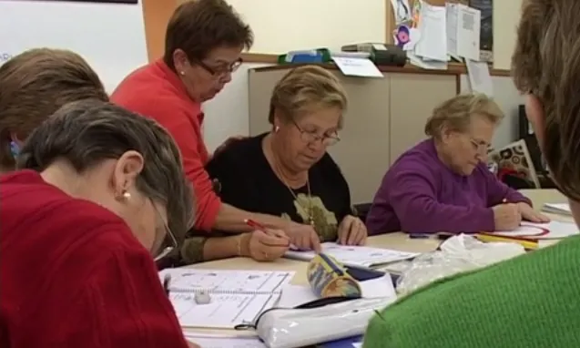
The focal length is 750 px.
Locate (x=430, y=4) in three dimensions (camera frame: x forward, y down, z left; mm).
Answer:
(4027, -911, -752)

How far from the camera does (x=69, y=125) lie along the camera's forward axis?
3.33 feet

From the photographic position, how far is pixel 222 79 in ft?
7.39

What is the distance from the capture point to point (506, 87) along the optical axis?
4.48 metres

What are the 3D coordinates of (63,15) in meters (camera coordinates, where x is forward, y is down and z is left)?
(2.32, -0.49, 0.70)

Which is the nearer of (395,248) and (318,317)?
(318,317)

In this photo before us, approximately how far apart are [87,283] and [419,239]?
1595 millimetres

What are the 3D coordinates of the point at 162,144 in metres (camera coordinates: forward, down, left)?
(1.06, -0.04, 0.18)

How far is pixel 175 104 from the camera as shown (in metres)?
2.09

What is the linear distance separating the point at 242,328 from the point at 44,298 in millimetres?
585

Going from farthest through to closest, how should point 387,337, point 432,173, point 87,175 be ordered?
point 432,173 → point 87,175 → point 387,337

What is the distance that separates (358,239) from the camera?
2158mm

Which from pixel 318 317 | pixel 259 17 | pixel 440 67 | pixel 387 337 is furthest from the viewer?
pixel 440 67

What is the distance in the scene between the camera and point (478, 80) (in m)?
4.27

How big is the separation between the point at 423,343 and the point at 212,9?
1.75 m

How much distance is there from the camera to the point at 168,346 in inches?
33.3

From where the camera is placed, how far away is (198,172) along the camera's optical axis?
205 cm

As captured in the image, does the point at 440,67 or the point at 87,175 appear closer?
the point at 87,175

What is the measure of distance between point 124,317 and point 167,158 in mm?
317

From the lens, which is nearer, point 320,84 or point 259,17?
point 320,84

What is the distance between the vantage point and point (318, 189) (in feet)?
7.77

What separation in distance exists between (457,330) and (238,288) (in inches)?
41.9

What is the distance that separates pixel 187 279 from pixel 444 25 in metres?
2.82
